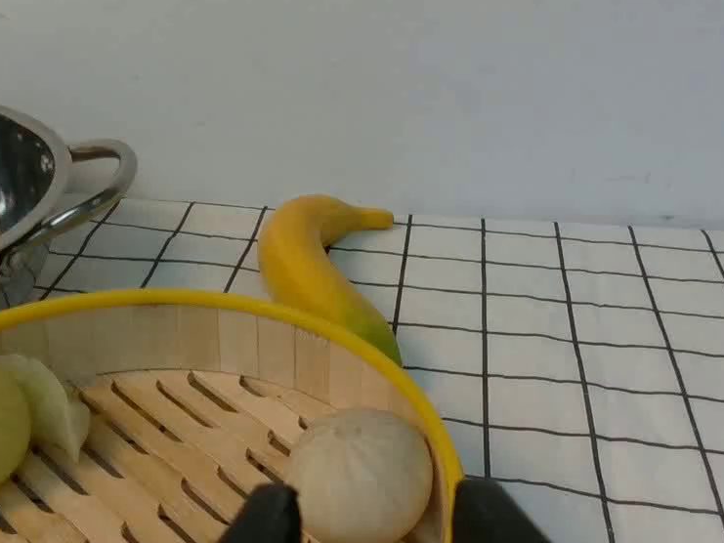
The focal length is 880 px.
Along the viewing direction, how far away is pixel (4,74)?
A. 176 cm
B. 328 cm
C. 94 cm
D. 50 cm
D
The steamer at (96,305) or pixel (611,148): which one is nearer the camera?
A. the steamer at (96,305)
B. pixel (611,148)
A
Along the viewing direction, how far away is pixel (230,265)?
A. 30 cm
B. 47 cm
B
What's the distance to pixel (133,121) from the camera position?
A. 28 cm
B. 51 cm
B
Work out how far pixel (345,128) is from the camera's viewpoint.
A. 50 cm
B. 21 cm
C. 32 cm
A
